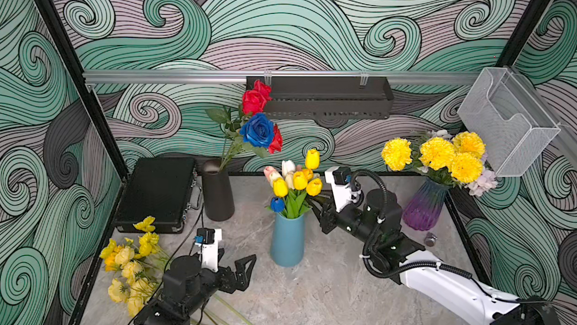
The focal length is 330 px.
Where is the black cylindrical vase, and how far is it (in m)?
(216, 180), 0.980 m
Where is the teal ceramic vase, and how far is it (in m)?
(288, 233), 0.873 m
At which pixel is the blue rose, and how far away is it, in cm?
(258, 131), 70.4 cm
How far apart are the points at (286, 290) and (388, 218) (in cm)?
43.6
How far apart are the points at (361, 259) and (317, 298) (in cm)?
31.9
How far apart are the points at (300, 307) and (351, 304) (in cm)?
14.0
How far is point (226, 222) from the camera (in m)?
1.103
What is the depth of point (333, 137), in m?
1.172
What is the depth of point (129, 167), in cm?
126.4
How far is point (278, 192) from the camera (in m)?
0.762
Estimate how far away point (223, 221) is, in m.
1.105
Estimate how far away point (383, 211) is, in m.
0.589
